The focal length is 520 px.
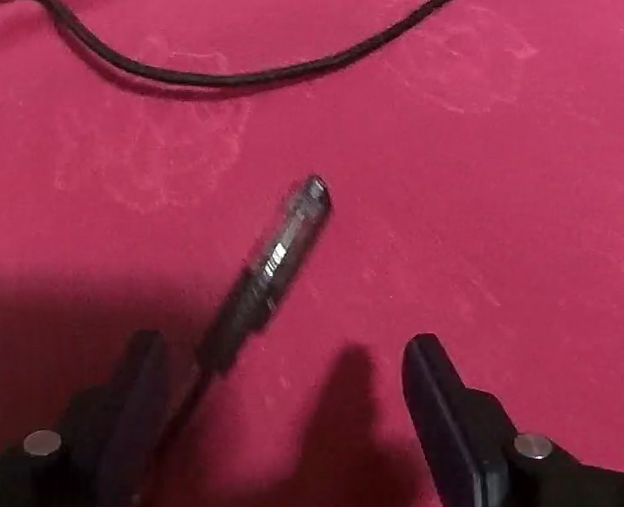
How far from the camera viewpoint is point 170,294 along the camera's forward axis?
0.15 m

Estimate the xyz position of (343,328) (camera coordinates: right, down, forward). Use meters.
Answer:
(0.009, 0.022, 0.151)

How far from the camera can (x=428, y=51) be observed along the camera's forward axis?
0.580 ft

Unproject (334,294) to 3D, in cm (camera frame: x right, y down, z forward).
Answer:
(0.7, 1.2, 15.3)

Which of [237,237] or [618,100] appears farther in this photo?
[618,100]

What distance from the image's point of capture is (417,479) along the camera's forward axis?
0.14 metres

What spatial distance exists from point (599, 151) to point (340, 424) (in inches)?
5.28

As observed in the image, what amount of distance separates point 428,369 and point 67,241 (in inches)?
4.46

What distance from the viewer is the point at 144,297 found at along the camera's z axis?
0.487 ft

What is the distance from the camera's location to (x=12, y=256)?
14.7 centimetres

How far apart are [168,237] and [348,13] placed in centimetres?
10.4

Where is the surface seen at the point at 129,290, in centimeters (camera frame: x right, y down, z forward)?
(-5.4, 1.2, 14.8)

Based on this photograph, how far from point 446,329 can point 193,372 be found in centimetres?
7.5

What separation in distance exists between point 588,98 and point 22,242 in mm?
211

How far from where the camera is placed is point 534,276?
159 millimetres

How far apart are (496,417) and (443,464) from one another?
13 mm

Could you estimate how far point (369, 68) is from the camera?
0.17 meters

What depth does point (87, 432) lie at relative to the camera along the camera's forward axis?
0.08 metres

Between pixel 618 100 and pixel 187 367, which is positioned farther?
pixel 618 100

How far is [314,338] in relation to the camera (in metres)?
0.15

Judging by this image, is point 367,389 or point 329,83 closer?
point 367,389
